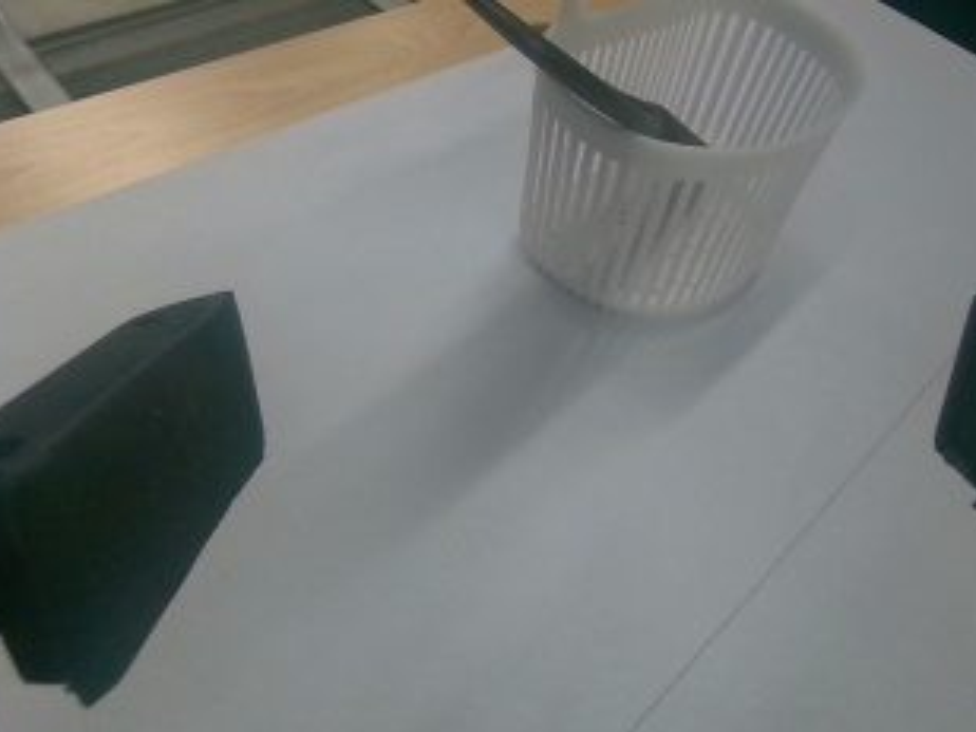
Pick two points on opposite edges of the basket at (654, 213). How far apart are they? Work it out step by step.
True span ≈ 10.3 cm
Opposite edges: (529, 138), (810, 168)
Span in pixels = sqrt((810 - 529)^2 + (168 - 138)^2) = 283 px
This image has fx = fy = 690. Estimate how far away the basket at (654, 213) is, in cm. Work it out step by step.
Distance from the camera = focal length * true span / span in pixels = 690 * 10.3 / 283 = 25.1 cm
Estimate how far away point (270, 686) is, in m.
0.196
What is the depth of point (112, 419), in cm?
6.1
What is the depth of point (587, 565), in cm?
23.2
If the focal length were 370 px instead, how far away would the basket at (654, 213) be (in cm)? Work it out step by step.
Distance from the camera = focal length * true span / span in pixels = 370 * 10.3 / 283 = 13.5 cm
